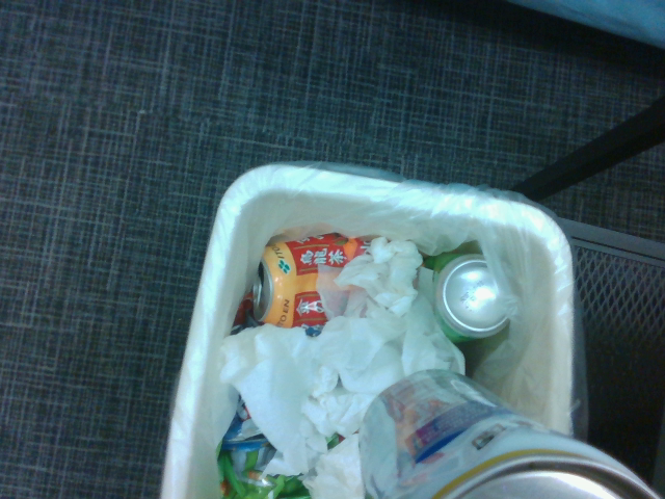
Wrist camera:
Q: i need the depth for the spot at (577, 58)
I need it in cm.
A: Roughly 81.0 centimeters from the viewpoint.
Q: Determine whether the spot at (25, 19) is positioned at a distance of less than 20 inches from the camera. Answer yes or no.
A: no
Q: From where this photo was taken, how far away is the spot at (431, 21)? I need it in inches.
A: Somewhere near 31.5 inches.
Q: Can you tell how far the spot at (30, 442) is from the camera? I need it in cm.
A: The depth is 71.3 centimeters.
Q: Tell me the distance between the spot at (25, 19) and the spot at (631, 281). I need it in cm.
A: Roughly 77.0 centimeters in a straight line.
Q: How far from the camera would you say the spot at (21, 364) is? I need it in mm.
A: Somewhere near 720 millimeters.
